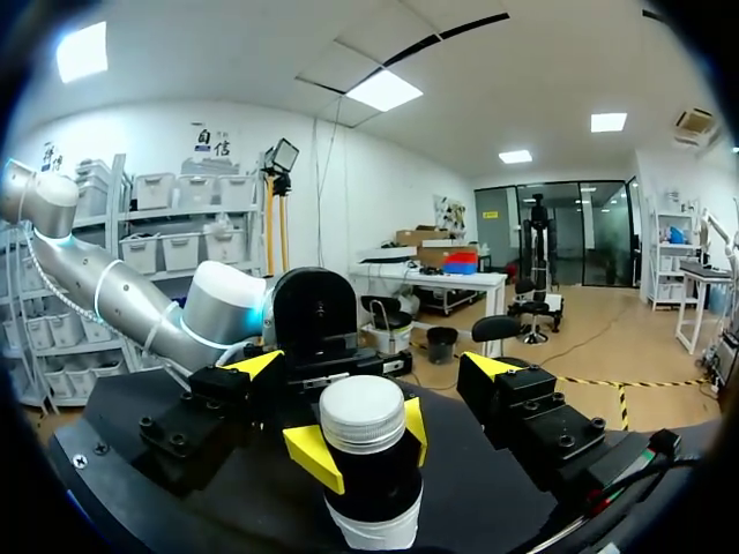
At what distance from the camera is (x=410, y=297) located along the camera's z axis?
2.859 m

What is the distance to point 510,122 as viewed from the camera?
222.5cm

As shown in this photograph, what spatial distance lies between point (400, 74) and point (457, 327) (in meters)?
2.629

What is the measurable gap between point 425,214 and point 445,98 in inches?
71.92

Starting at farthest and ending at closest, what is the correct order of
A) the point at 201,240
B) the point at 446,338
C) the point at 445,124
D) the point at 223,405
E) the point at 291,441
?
the point at 445,124 > the point at 446,338 > the point at 201,240 > the point at 291,441 > the point at 223,405

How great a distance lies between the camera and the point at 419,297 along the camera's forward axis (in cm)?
314.4

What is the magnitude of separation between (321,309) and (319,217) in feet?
7.671

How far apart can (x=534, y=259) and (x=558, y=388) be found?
1.562 meters

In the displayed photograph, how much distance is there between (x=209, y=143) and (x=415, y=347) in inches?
105.57

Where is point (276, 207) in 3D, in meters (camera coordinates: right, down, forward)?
(-0.889, -0.637, 1.970)

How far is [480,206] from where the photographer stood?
4.672 m

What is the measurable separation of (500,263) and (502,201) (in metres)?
1.292

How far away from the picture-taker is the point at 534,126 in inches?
84.71

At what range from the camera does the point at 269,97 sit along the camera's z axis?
1.683m

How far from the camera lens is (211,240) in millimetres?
1321

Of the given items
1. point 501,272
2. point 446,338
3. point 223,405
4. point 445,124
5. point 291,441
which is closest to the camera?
point 223,405

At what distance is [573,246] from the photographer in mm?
3404

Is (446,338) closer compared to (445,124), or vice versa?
(446,338)

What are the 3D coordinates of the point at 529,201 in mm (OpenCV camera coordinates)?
(3002, -1522, 3929)

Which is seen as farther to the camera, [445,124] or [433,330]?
[445,124]

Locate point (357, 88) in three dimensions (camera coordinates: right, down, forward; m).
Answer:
(-0.174, -1.729, 1.707)

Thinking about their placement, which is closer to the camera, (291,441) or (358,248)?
(291,441)

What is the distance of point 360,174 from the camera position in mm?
2690
